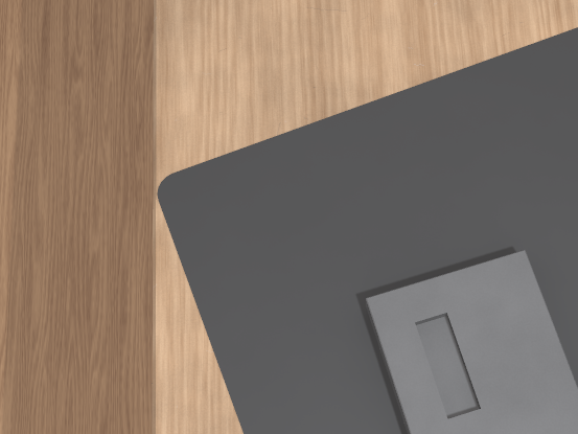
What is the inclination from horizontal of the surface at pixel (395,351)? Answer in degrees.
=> ~0 degrees
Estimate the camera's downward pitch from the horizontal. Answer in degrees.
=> ~68 degrees
